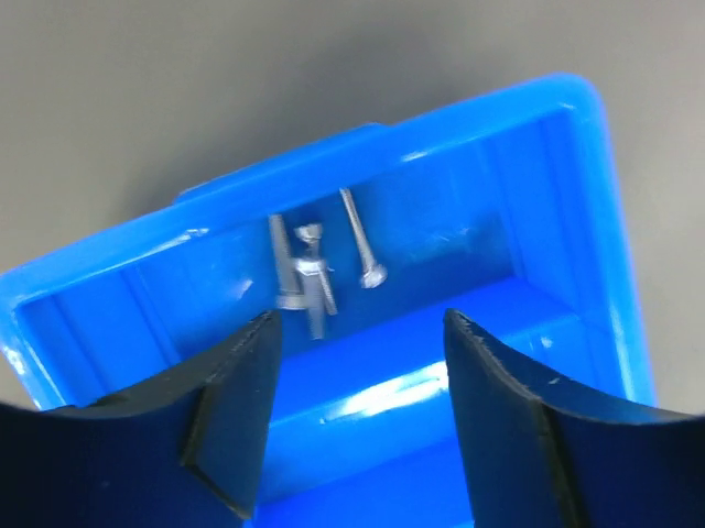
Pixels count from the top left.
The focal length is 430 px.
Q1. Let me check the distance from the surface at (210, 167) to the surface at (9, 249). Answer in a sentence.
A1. The vector from the surface at (210, 167) to the surface at (9, 249) has a length of 10.5 cm.

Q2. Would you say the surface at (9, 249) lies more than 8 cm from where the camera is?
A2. Yes.

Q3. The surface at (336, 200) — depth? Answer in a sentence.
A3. From the viewpoint of this photo, the surface at (336, 200) is 20.8 cm away.

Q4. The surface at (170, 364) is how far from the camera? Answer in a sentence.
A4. The camera depth at the surface at (170, 364) is 21.0 cm.

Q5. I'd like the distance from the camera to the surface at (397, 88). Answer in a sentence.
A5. Along the camera's viewing axis, the surface at (397, 88) is 20.2 cm out.

